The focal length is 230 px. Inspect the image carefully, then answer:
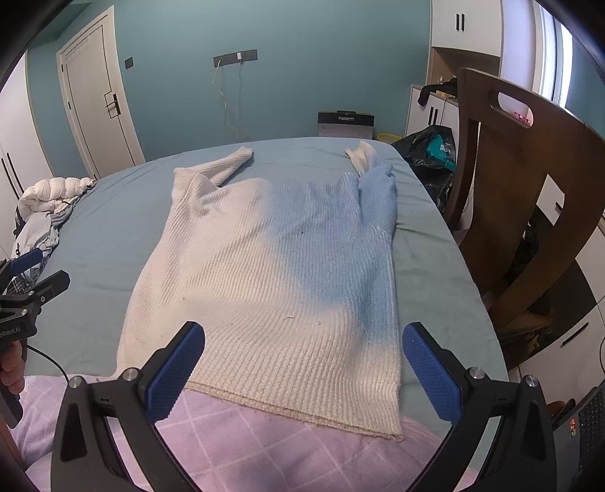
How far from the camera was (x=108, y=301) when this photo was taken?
0.439 meters

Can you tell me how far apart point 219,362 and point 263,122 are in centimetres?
196.2

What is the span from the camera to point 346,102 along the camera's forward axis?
160.3 cm

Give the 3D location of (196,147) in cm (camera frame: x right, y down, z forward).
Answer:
(-97.0, -101.3, 183.0)

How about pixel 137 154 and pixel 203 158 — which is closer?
pixel 203 158

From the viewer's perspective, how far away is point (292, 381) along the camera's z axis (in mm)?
209

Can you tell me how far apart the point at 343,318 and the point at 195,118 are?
208.7cm

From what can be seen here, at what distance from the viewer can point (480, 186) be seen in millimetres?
431

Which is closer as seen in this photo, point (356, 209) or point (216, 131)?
point (356, 209)

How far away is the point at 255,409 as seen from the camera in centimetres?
17.8

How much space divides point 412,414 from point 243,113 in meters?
2.096

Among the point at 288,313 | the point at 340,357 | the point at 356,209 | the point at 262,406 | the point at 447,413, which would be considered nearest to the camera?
the point at 447,413

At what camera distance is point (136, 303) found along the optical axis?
0.389 metres

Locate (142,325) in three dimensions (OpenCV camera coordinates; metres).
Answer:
(-0.294, 0.126, 0.345)

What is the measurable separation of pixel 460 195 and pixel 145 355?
789mm

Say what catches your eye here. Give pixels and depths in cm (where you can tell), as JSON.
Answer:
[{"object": "blue bed sheet", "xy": [95, 234]}, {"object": "pink quilt", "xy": [246, 443], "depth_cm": 15.0}, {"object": "cream ribbed knit sweater", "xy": [265, 272], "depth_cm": 45.6}, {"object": "brown wooden chair", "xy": [529, 189]}]

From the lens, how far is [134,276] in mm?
495

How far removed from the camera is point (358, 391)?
0.734 ft
